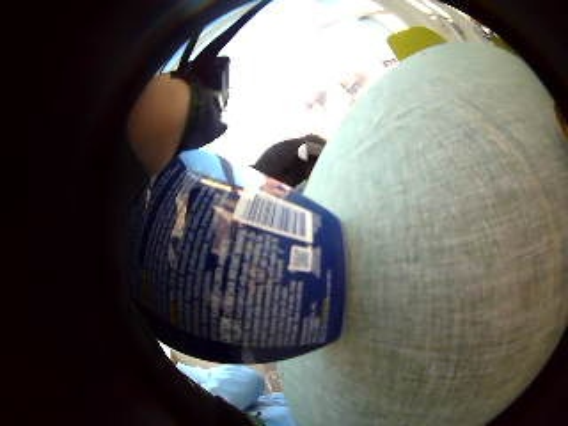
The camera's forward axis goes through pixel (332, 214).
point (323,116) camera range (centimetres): 315.2
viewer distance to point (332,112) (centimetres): 335.8
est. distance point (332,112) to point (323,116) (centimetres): 42.4
